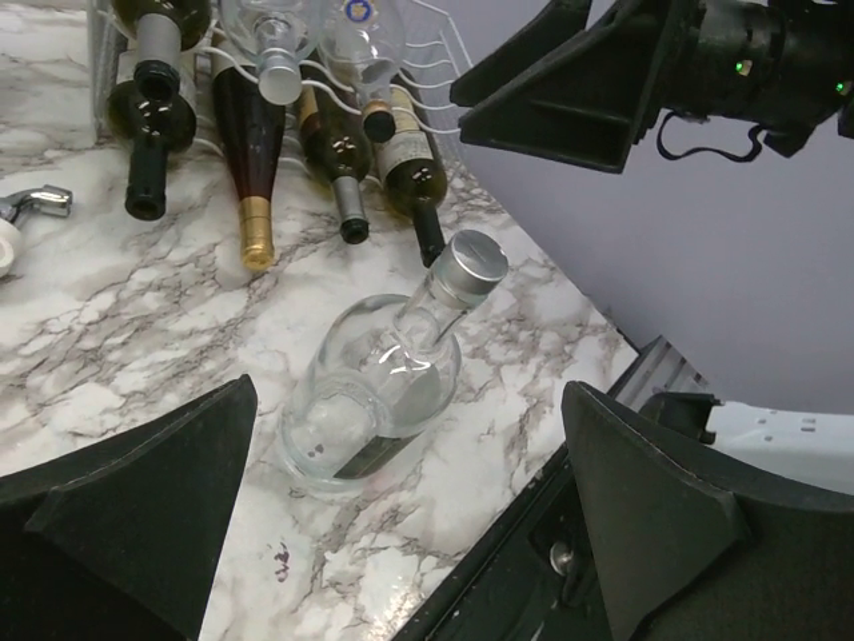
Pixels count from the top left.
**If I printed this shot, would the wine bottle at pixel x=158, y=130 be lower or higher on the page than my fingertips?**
higher

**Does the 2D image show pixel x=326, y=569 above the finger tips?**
no

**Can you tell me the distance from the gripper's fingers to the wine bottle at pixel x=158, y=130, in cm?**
41.9 centimetres

